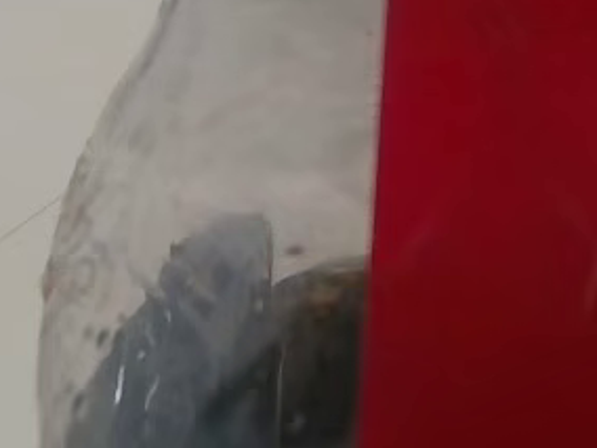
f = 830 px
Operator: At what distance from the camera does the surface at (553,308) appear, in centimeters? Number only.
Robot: 7.0
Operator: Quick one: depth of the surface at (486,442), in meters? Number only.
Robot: 0.061
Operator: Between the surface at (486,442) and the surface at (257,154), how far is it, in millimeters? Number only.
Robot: 71
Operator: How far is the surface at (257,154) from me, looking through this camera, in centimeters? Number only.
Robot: 12.4
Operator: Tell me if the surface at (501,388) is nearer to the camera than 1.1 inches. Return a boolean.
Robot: false
